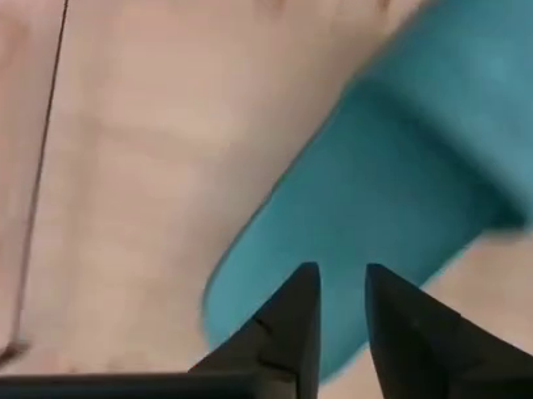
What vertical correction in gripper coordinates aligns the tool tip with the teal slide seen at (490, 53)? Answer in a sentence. Move the gripper 5.3 cm up.
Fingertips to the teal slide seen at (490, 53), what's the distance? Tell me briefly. 11.3 cm.
